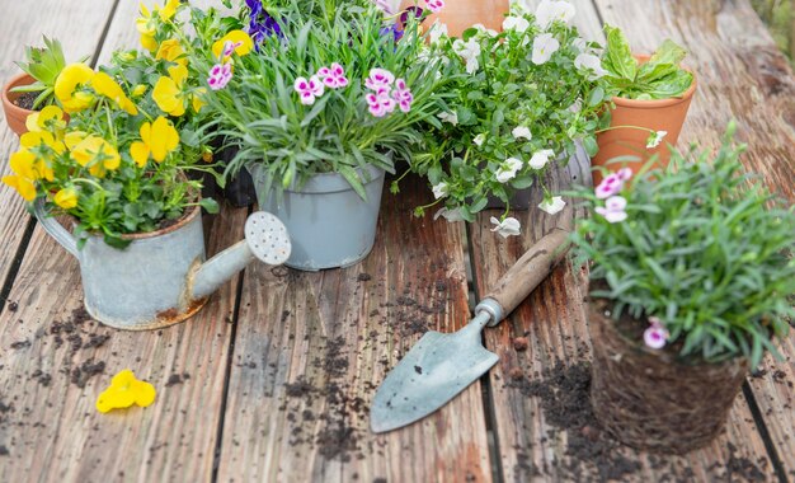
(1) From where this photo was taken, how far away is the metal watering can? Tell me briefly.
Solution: That's 1.22 metres.
